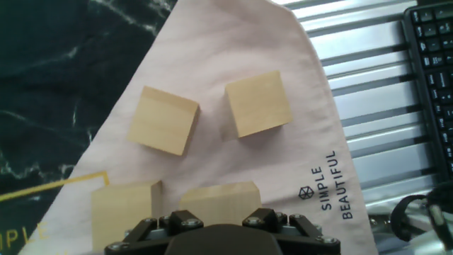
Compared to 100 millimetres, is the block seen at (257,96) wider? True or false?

False.

